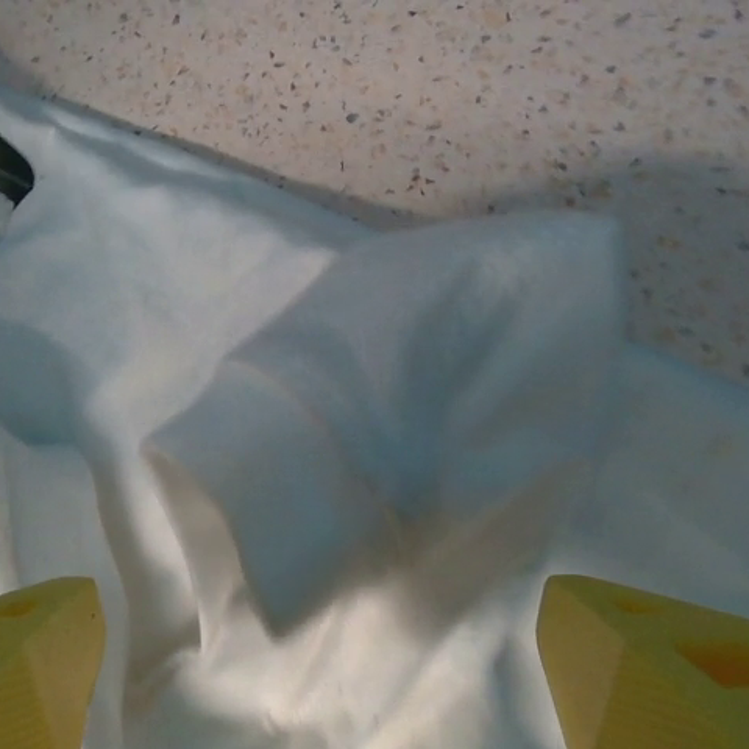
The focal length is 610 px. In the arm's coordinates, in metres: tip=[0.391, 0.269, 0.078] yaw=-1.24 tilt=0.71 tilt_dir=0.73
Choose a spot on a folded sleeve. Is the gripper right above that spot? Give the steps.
Folded sleeve: pixel (433, 389)
Spot straight below the gripper: (369, 580)
Error right in the image ≈ 0.015 m
Error up in the image ≈ 0.038 m
Image right, in the arm's axes = (cos(yaw), sin(yaw)) = (cos(-1.24), sin(-1.24)) = (0.325, -0.946)
Image up, in the arm's axes = (-sin(yaw), cos(yaw)) = (0.946, 0.325)
Move = error right × image right + error up × image up = 0.015 × (0.325, -0.946) + 0.038 × (0.946, 0.325) = (0.041, -0.002) m
Target = tip + move = (0.391, 0.269) + (0.041, -0.002) = (0.432, 0.267) m
Distance to move = √(0.041² + (-0.002)²) = 0.041 m
Lined up (within 0.02 m)? 0.041 ≥ 0.02, so no
